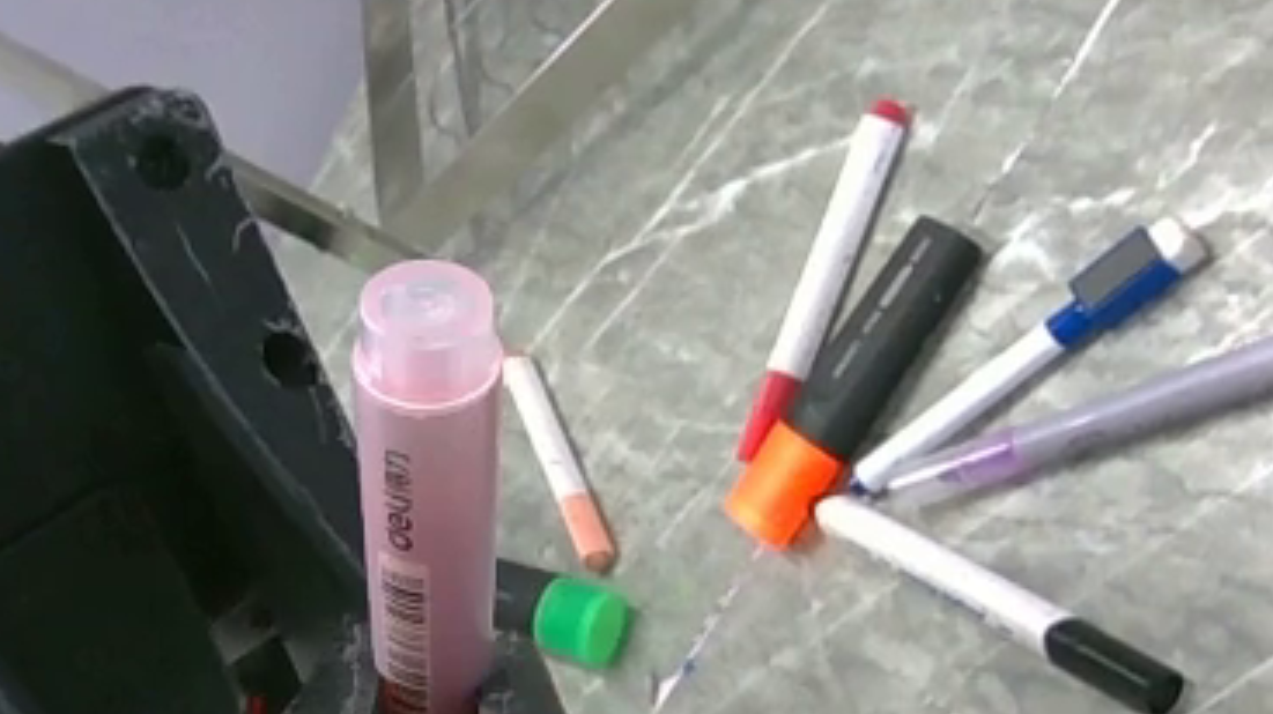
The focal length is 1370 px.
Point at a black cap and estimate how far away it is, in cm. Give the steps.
Position in the image: (1080, 649)
Edges: (1046, 632), (1177, 702)
Span in the image = sqrt((1177 - 1046)^2 + (702 - 632)^2) = 149 px
True span ≈ 3.2 cm
Depth = focal length * true span / span in the image = 1370 * 3.2 / 149 = 29.4 cm
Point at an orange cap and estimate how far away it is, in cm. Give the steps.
Position in the image: (789, 476)
Edges: (752, 536), (814, 444)
Span in the image = sqrt((814 - 752)^2 + (536 - 444)^2) = 111 px
True span ≈ 3.3 cm
Depth = focal length * true span / span in the image = 1370 * 3.3 / 111 = 40.7 cm
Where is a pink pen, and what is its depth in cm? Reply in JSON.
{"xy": [428, 355], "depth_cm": 10.0}
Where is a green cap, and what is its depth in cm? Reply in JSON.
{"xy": [581, 622], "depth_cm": 46.4}
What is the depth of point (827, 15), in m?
0.480
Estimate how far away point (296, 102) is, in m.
0.839
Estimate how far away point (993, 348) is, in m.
0.378
